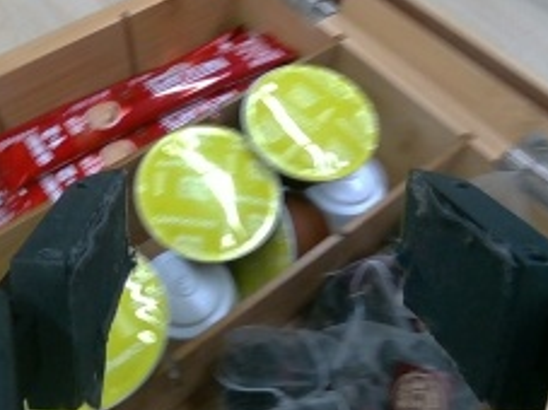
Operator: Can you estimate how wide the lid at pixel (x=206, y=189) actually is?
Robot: 1.9 inches.
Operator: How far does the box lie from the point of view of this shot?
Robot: 7.9 inches.
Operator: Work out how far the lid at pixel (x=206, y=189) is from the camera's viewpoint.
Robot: 7.5 inches.
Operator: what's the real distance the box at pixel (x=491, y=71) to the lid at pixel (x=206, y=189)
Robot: 4.7 inches.
